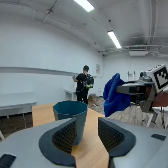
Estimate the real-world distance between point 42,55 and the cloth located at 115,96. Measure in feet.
Close to 7.8 feet.

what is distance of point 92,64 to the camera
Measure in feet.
It's about 11.9 feet away.

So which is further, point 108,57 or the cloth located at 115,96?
Farther: point 108,57

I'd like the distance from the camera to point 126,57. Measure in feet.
It's 11.1 feet away.

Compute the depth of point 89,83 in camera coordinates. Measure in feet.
6.7 feet from the camera.

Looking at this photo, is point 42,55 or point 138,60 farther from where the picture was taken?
Point 138,60 is deeper.

